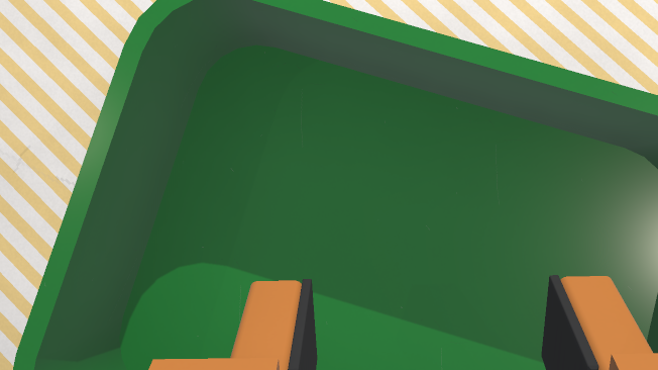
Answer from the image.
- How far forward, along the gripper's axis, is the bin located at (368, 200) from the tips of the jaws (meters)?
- 0.066 m
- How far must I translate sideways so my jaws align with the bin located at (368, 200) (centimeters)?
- left: 1.3 cm
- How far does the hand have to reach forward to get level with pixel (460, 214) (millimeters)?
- 64 mm
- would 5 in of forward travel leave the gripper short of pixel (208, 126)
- no
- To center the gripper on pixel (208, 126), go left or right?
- left
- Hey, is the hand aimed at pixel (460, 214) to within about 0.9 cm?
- no
